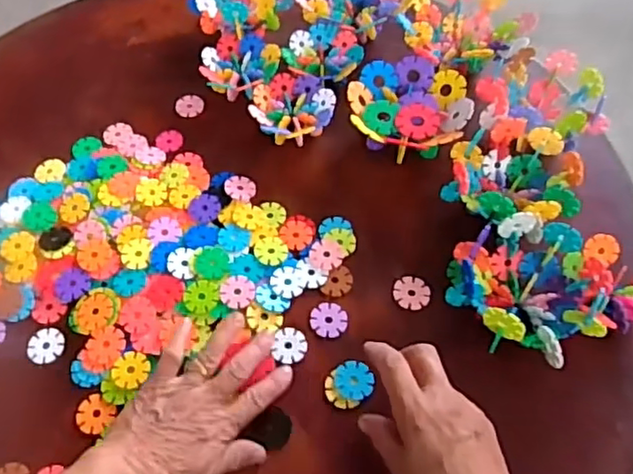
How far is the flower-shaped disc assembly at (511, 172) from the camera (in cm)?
57.9
